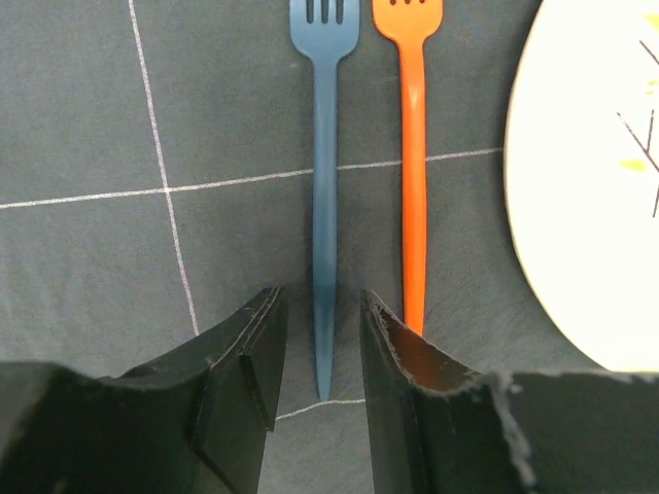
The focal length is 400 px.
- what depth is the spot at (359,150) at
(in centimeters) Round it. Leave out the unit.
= 14
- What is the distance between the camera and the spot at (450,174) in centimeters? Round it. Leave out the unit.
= 15
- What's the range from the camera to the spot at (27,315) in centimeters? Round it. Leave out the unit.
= 15
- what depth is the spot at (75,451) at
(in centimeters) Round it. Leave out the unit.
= 4
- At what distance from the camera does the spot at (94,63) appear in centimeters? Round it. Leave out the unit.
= 13
